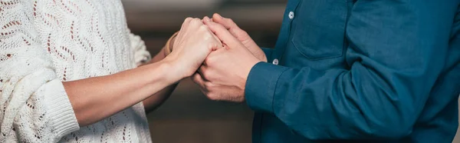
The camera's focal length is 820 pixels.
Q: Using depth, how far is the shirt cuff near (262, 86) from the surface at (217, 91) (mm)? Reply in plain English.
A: The 3D distance between the shirt cuff near (262, 86) and the surface at (217, 91) comes to 149 mm.
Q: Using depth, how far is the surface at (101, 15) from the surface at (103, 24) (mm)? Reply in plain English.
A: The 3D distance between the surface at (101, 15) and the surface at (103, 24) comes to 20 mm.
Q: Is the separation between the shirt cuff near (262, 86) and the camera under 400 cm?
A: yes
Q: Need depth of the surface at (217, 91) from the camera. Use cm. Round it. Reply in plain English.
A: The distance between the lens and the surface at (217, 91) is 169 cm.
